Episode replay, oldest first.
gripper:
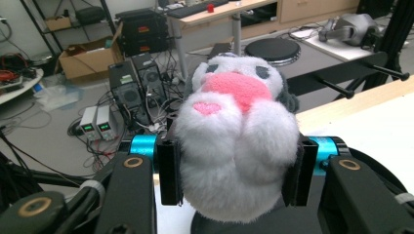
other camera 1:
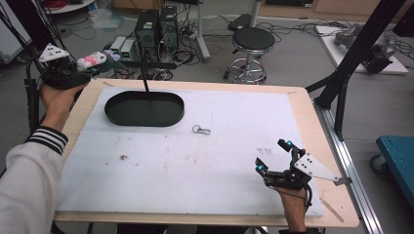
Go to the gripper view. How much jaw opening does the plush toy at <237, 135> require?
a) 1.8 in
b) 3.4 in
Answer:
a)
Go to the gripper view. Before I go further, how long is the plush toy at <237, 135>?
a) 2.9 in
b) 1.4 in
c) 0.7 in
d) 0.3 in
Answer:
a)
